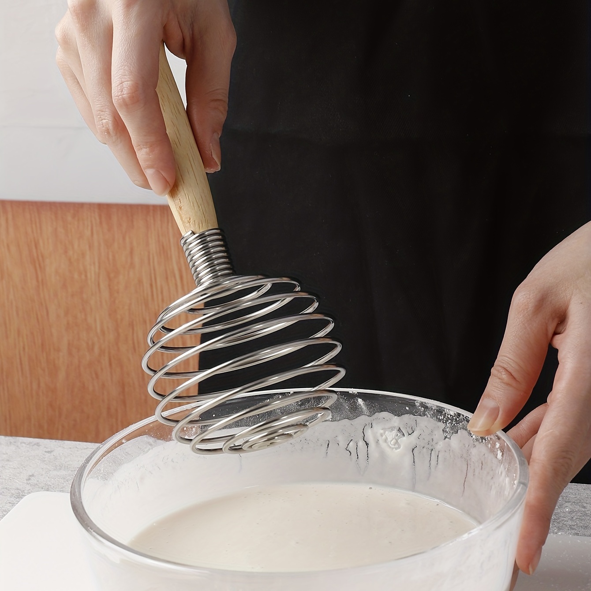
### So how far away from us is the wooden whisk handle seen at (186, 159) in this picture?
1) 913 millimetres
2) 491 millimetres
2

